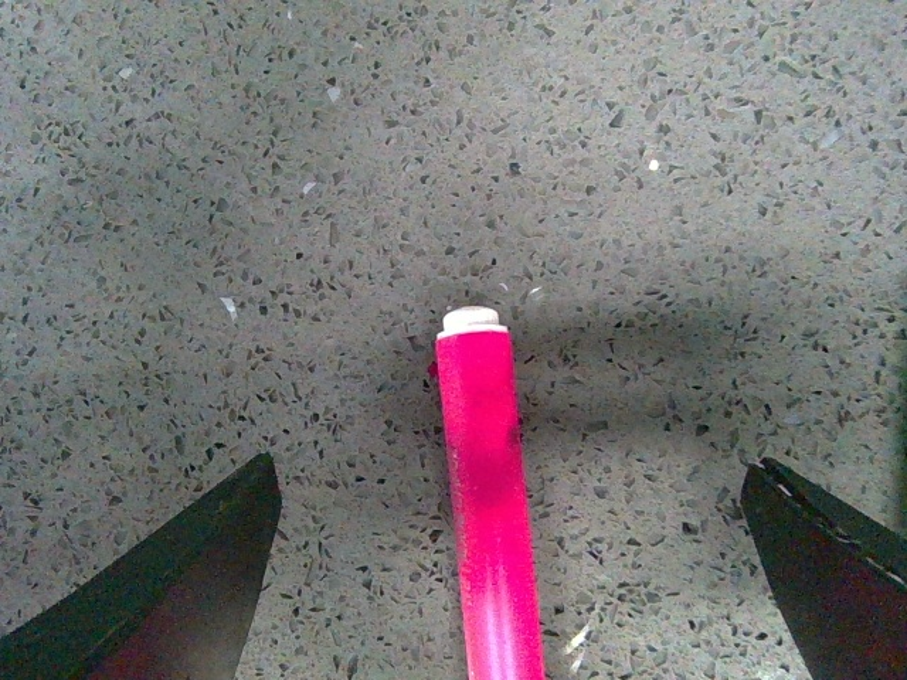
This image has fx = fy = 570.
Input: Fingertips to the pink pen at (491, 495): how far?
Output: 0.9 cm
